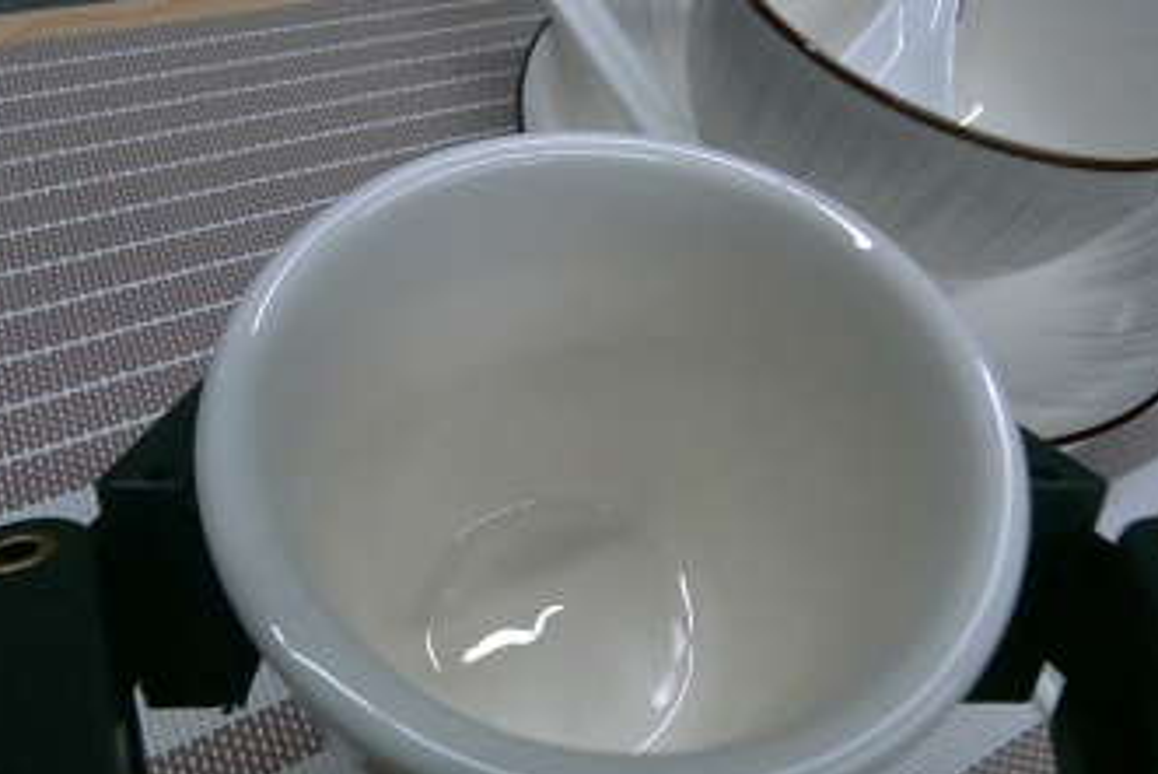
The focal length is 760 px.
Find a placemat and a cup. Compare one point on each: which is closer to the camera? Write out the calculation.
Placemat: at (131, 211), depth: about 19.5 cm
Cup: at (620, 488), depth: about 13.1 cm
Compare the depths: 13.1 < 19.5
Closer: cup
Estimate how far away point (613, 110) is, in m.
0.196
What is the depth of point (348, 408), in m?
0.096
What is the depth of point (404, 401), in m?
0.104
